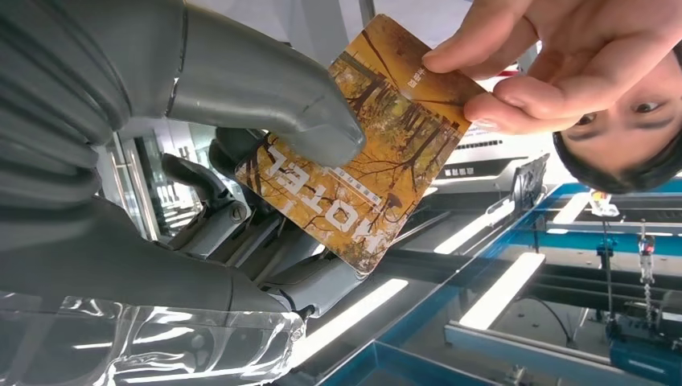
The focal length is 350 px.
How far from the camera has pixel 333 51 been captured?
1.354 meters

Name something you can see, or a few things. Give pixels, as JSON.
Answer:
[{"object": "orange card printed HOTEL", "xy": [367, 153]}]
